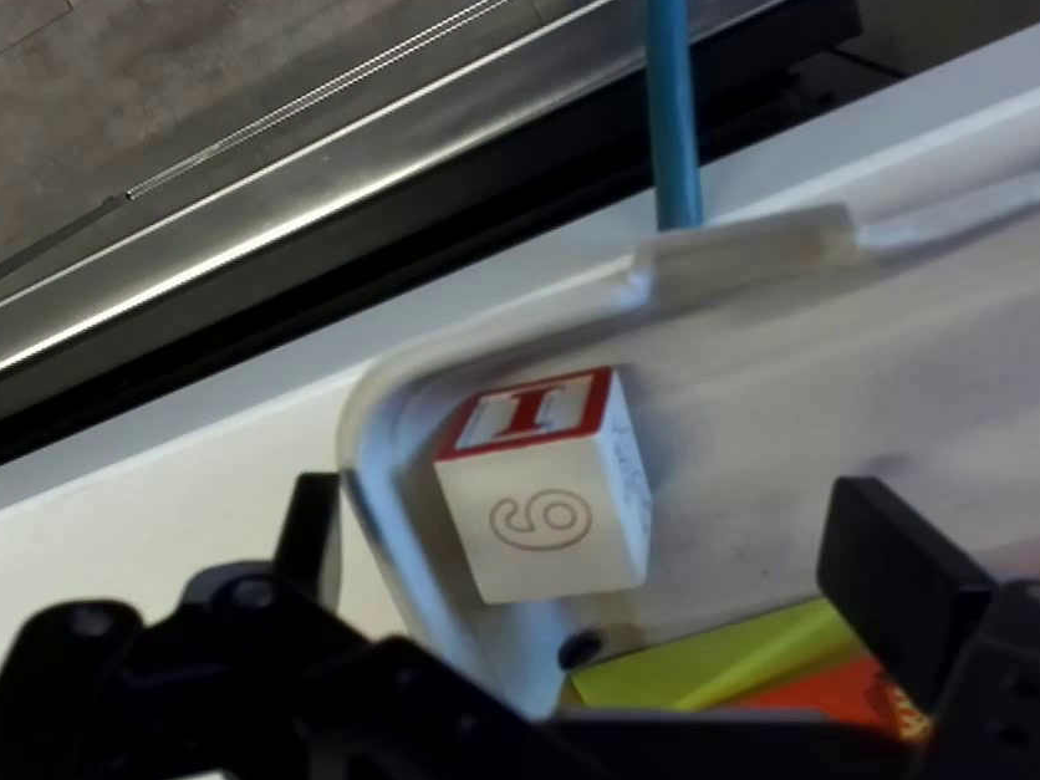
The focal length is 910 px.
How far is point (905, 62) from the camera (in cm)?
20.8
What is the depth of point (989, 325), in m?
0.169
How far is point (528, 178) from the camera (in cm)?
23.5
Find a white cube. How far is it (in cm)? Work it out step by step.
Position in the image: (536, 459)
Edges: (523, 384), (566, 595)
Span in pixels = sqrt((566 - 523)**2 + (595 - 384)**2) = 215 px
Real span ~ 3.9 cm
Depth = focal length * real span / span in pixels = 910 * 3.9 / 215 = 16.5 cm
